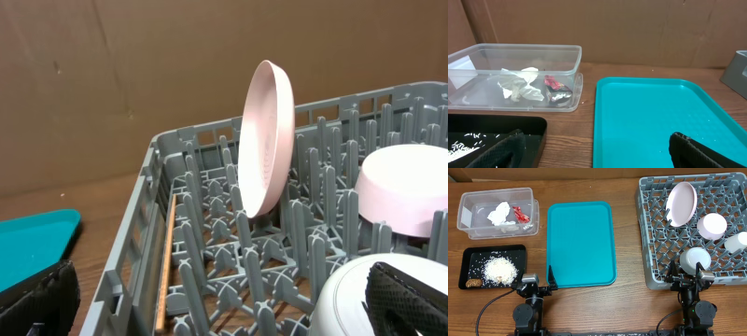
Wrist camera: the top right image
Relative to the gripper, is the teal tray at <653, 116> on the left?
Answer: No.
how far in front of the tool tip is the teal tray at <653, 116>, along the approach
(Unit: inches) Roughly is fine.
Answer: 8
